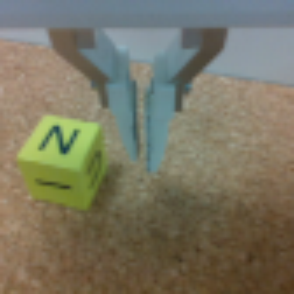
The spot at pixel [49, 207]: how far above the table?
0 mm
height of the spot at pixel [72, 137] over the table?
34 mm
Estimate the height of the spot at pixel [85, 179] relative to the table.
22 mm
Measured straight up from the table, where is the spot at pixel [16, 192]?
0 mm
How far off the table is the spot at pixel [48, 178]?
23 mm
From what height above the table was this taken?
173 mm
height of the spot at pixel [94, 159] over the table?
23 mm
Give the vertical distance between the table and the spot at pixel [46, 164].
33 mm
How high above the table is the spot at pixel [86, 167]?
28 mm
